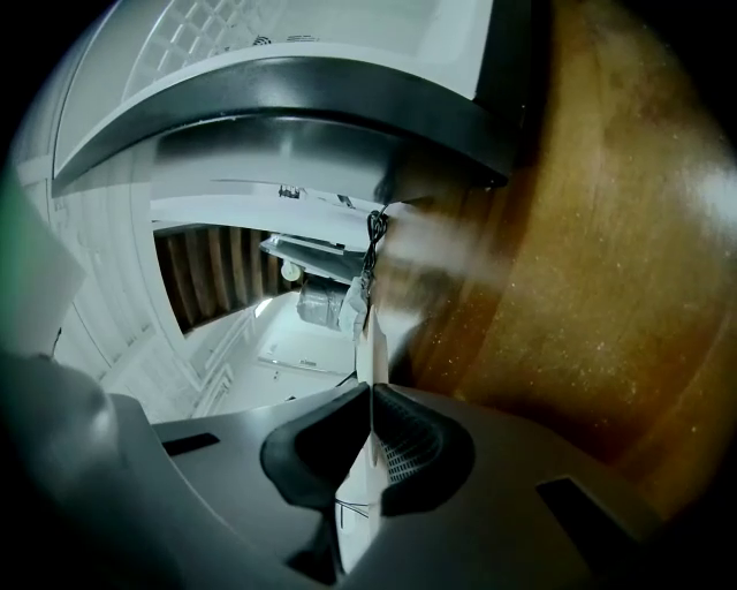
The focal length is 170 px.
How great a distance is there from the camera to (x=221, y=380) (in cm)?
244.6

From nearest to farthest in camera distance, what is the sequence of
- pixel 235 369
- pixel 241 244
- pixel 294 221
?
pixel 294 221, pixel 241 244, pixel 235 369

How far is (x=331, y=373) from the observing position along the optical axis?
3.66 metres

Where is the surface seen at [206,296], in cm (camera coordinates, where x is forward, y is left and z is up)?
(197.4, 233.9, 2.5)

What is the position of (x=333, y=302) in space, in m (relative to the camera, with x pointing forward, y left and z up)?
(2.337, 0.484, -0.056)

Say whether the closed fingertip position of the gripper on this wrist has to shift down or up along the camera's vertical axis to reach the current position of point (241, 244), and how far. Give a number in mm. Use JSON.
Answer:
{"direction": "up", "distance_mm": 821}

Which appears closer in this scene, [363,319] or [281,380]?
[363,319]

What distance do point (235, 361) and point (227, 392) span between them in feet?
2.16

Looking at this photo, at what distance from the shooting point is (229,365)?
2.76 metres

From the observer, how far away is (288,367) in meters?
3.50

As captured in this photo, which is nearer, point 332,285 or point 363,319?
point 363,319

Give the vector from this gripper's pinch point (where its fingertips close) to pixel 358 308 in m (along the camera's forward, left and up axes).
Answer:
(0.317, 0.018, 0.029)

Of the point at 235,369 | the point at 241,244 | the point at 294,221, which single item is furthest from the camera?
the point at 235,369

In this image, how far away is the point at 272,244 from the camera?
1015 millimetres

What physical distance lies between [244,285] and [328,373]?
98.46 inches

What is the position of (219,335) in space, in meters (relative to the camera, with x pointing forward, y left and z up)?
(2.612, 2.775, -0.696)

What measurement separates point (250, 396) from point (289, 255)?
326.5cm

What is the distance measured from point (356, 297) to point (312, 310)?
208.8 centimetres

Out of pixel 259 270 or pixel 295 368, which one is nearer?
pixel 259 270

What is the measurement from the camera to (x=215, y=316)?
2189mm

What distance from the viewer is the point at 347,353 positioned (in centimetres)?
424.8

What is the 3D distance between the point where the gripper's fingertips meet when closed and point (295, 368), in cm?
406.3

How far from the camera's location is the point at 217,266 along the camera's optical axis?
197.2 centimetres

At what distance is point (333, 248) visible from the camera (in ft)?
3.57

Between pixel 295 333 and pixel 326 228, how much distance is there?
3.85 metres

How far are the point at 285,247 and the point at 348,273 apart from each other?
0.46 meters
